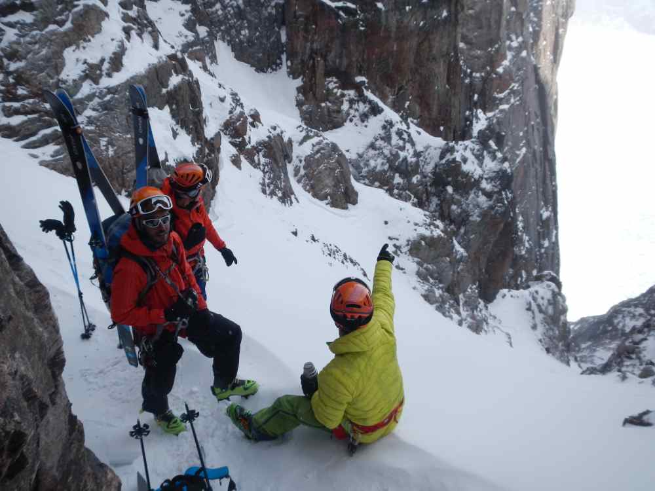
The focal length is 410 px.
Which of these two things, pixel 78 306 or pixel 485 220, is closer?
pixel 78 306

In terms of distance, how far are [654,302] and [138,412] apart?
21.0 m

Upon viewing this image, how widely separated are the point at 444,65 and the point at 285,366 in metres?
33.5

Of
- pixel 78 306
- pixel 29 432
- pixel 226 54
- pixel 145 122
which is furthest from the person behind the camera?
pixel 226 54

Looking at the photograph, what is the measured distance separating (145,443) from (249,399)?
1.01 meters

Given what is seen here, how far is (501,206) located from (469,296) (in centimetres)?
785

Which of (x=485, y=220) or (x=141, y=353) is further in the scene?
(x=485, y=220)

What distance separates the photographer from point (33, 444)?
6.76ft

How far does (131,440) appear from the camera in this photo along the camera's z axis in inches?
139

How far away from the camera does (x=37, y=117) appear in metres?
8.41

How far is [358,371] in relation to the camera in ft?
10.00

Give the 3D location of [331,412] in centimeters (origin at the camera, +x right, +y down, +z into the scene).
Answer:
(3, 127, 311)

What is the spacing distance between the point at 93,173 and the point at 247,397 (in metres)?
2.96

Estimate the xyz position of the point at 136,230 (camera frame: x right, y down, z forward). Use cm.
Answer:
(-145, -11, 311)

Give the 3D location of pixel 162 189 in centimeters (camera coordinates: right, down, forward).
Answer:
(-183, -62, 452)

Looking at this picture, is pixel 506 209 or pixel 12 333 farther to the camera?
pixel 506 209

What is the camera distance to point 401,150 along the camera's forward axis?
2859 centimetres

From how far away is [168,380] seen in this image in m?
3.58

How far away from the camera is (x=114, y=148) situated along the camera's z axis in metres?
9.05

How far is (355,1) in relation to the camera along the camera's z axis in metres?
30.7

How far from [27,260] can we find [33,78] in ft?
18.0

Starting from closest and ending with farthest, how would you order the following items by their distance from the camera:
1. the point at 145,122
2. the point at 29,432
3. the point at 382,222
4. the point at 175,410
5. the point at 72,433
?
1. the point at 29,432
2. the point at 72,433
3. the point at 175,410
4. the point at 145,122
5. the point at 382,222

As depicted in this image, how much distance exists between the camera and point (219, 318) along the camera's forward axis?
12.4 feet
